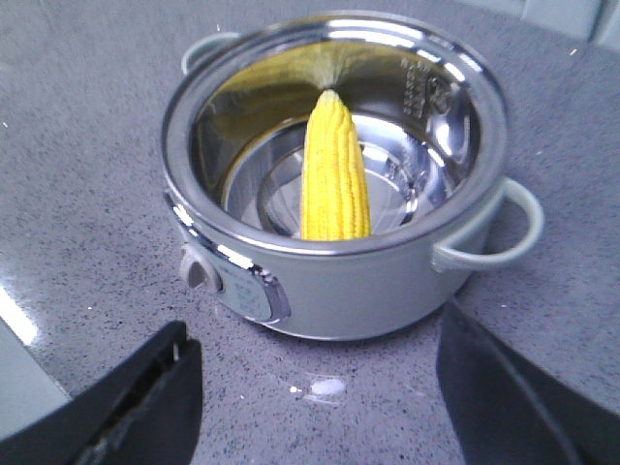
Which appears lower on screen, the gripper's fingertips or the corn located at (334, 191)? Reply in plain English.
In the picture, the gripper's fingertips appear lower than the corn located at (334, 191).

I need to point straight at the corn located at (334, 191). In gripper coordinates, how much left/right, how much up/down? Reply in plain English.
Move the gripper 1.5 cm right and 2.9 cm down.

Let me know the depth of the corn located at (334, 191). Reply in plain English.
It's about 34.2 cm away.

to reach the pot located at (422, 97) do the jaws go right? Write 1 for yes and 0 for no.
1

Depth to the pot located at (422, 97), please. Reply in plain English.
Estimated at 38.7 cm.

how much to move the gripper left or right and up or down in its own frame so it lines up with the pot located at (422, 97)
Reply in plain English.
The in-plane displacement from the gripper axis to the pot located at (422, 97) amounts to 8.8 cm right and 2.9 cm up.

